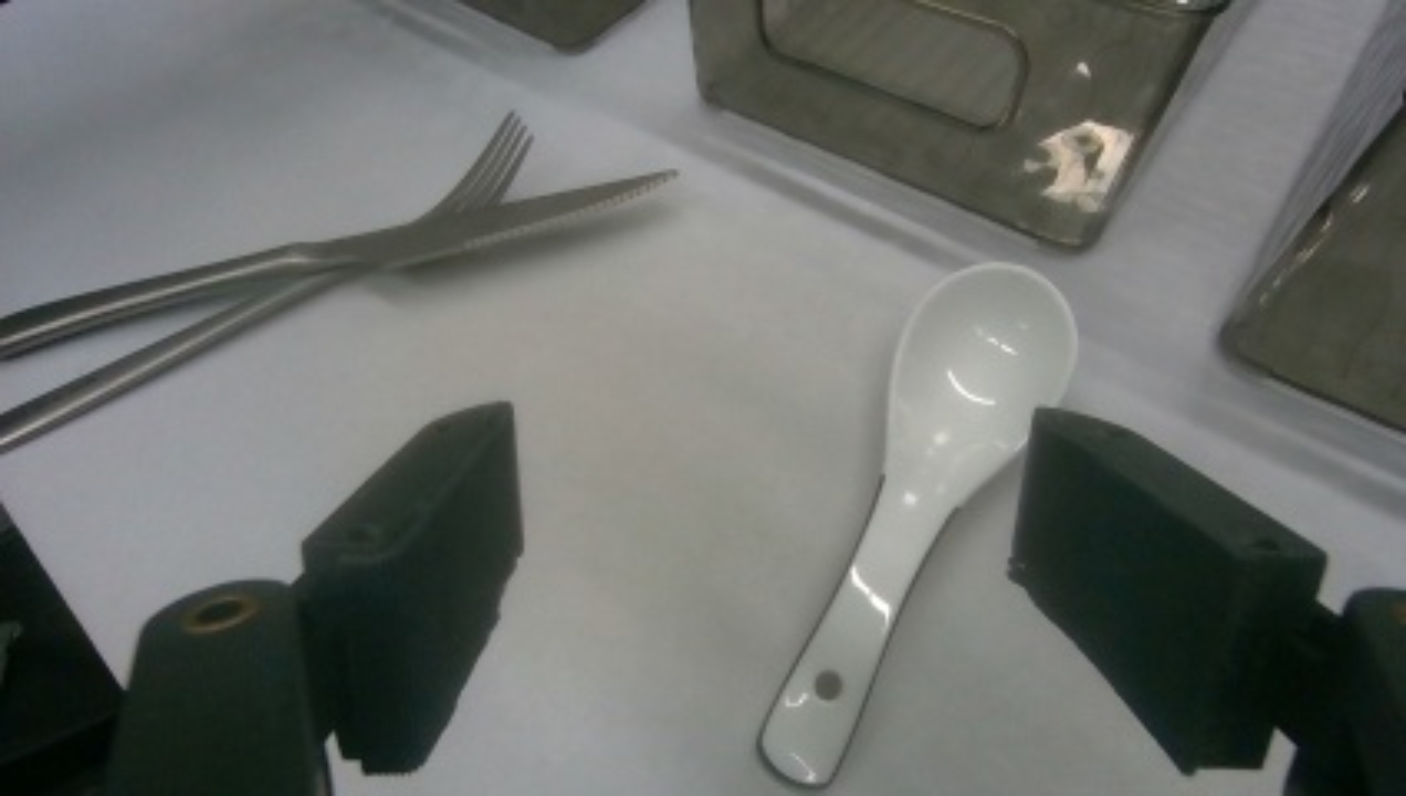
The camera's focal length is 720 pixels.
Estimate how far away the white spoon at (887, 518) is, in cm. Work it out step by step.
Actual size ~ 12.9 cm
Edges: (763, 725), (1035, 274)
Size in the image = sqrt((1035 - 763)**2 + (725 - 274)**2) = 527 px
Depth = focal length * actual size / size in the image = 720 * 12.9 / 527 = 17.6 cm
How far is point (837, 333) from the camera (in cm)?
21.0
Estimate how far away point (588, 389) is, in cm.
20.7
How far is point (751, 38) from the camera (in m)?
0.233
